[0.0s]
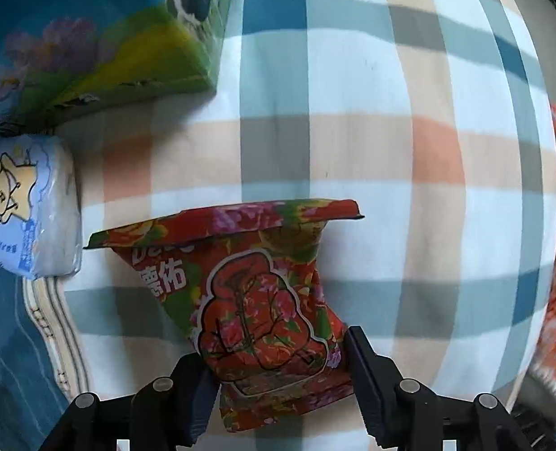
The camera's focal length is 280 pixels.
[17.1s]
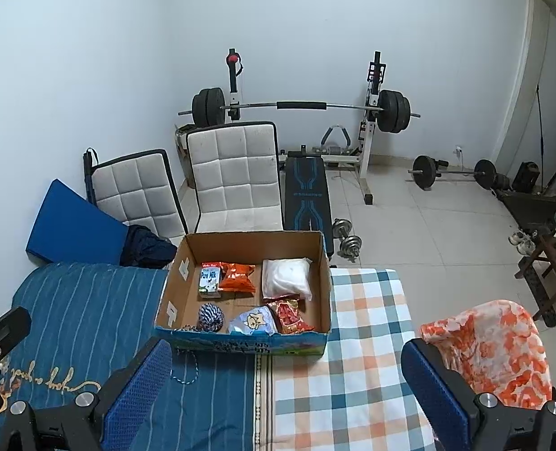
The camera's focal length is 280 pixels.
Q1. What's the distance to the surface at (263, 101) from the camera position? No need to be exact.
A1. 2.06m

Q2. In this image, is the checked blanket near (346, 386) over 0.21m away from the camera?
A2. yes

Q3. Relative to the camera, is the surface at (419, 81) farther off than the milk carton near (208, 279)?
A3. yes

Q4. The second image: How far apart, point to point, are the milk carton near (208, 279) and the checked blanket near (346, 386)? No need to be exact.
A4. 0.39m

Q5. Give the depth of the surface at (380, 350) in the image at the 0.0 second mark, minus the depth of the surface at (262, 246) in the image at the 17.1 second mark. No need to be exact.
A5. -0.54m

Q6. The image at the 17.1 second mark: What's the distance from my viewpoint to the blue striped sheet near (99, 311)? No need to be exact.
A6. 0.60m

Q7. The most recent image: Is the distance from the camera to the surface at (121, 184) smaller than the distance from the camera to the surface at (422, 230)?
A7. yes

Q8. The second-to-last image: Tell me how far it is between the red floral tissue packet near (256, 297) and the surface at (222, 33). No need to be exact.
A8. 0.12m

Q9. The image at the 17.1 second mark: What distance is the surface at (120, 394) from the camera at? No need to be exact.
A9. 0.07m

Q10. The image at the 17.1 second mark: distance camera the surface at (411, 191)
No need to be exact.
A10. 2.18m

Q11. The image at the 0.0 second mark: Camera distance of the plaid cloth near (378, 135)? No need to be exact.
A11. 0.11m

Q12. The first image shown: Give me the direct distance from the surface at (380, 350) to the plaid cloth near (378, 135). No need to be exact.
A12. 0.10m

